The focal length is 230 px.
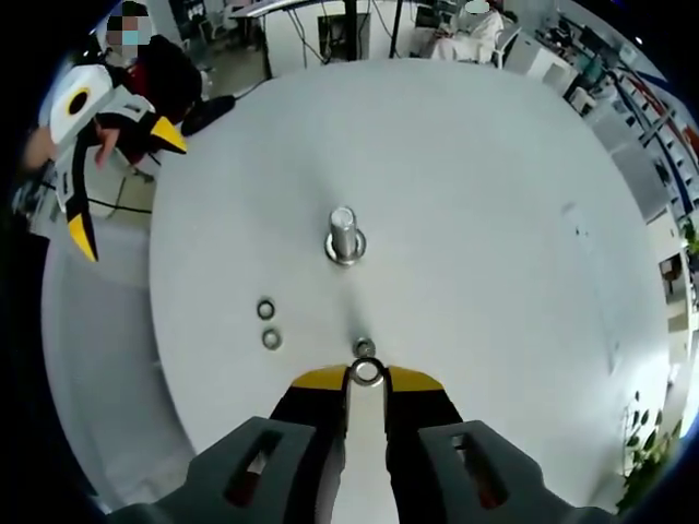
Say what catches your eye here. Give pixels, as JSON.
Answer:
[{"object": "small washer", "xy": [366, 372]}, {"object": "wider ring", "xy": [346, 252]}]

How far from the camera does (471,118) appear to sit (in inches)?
11.35

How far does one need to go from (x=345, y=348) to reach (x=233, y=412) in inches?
5.28

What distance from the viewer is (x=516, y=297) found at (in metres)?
0.208

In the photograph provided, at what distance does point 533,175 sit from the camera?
0.260m

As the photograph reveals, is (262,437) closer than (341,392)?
Yes

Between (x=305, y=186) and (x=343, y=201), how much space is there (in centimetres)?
4.8

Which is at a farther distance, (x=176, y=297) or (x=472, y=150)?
(x=472, y=150)

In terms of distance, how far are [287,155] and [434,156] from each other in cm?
18.2

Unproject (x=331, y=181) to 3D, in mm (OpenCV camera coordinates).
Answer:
(-28, -94, 241)

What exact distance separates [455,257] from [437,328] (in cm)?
7.4

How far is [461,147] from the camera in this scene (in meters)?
0.264

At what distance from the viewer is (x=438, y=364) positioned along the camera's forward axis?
190 mm

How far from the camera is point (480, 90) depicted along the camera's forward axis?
0.327m

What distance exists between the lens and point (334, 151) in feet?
0.834

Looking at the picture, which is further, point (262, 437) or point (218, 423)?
point (218, 423)

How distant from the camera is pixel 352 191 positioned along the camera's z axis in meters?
0.237

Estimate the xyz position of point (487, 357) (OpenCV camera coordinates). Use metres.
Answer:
(0.128, 0.088, 0.191)
